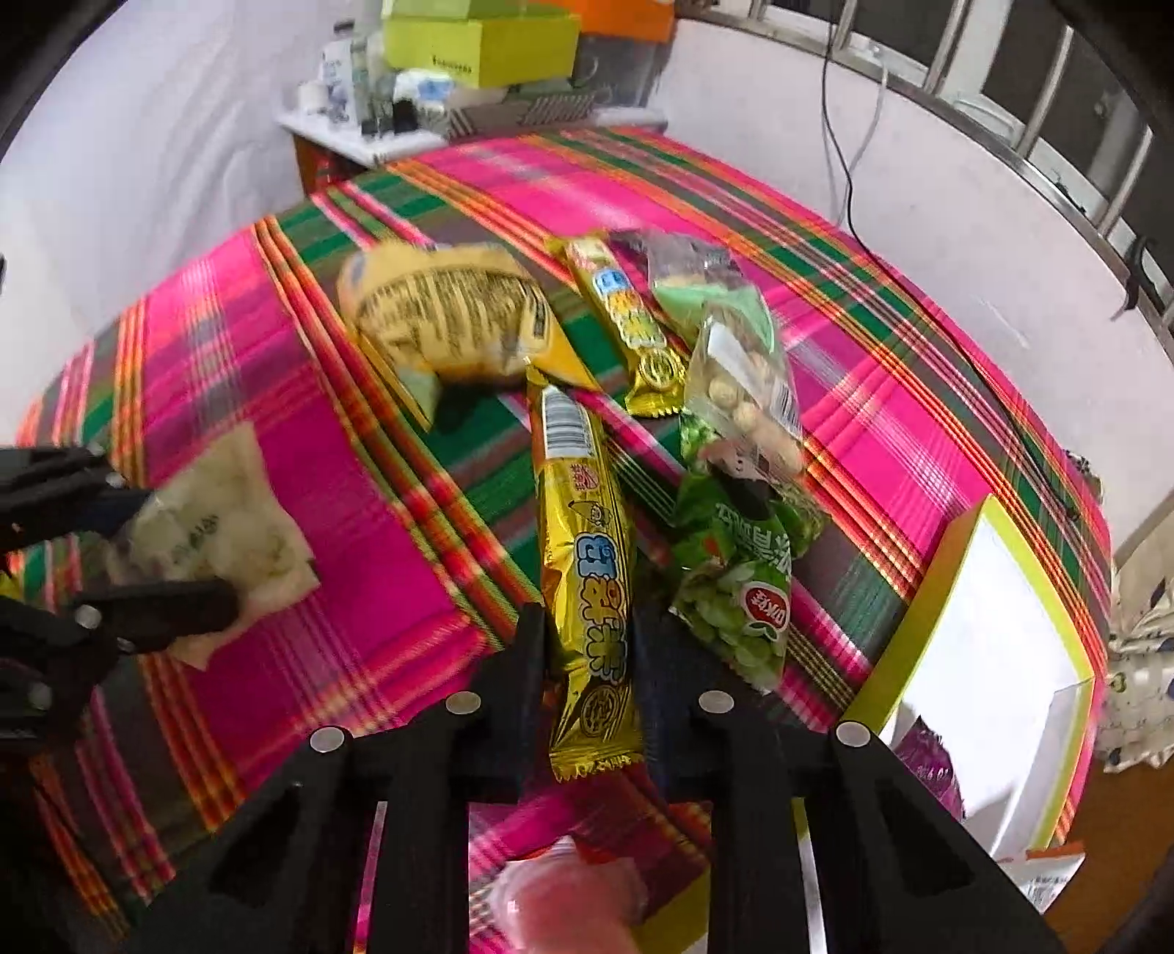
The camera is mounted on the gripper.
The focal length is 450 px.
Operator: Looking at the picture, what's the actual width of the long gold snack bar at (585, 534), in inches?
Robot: About 0.9 inches
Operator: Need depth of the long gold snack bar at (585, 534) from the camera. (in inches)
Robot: About 4.8 inches
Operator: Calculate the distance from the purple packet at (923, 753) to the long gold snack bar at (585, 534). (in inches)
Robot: About 5.3 inches
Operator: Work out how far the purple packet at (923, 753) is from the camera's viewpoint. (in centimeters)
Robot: About 9.9 centimeters
